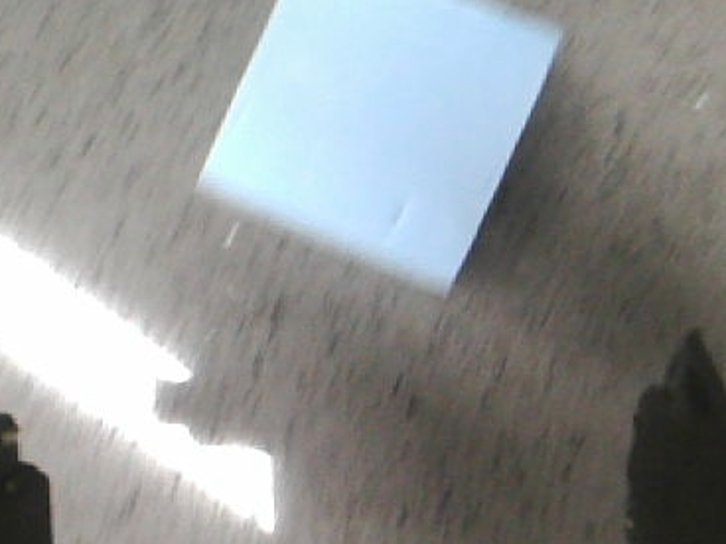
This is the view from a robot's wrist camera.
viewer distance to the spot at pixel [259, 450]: 26.2 cm.
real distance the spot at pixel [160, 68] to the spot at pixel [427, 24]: 9.0 cm.
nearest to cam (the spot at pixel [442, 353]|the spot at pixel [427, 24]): The spot at pixel [427, 24].
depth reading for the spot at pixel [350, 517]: 26.3 cm.
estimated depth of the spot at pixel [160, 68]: 26.1 cm.
